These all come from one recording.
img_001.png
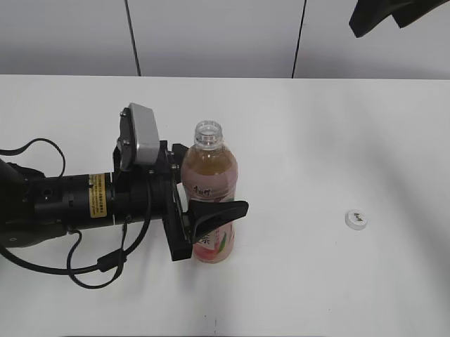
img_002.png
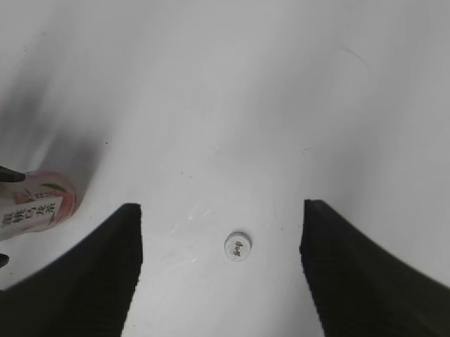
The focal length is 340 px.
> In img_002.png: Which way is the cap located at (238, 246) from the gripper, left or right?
right
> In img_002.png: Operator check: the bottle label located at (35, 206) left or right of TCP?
left
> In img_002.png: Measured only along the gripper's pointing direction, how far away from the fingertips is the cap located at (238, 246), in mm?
210
